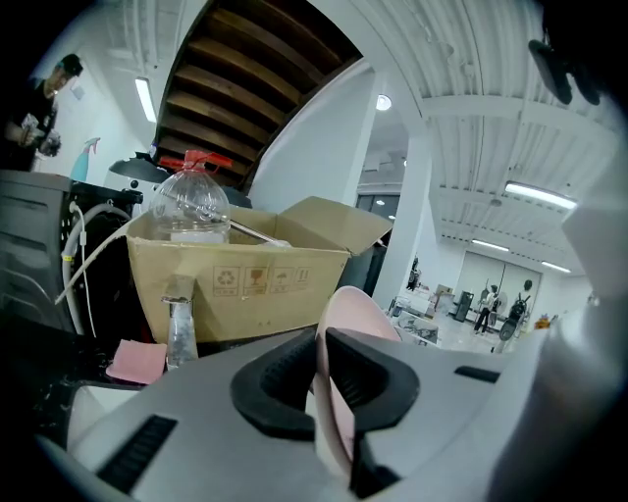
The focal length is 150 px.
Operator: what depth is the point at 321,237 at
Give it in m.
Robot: 0.597m
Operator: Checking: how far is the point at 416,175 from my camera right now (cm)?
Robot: 124.2cm
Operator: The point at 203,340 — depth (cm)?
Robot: 26.9cm
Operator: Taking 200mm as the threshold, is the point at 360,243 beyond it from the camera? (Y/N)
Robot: Y
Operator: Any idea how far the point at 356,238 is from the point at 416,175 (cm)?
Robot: 134.5cm
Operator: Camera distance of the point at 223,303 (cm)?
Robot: 27.5cm
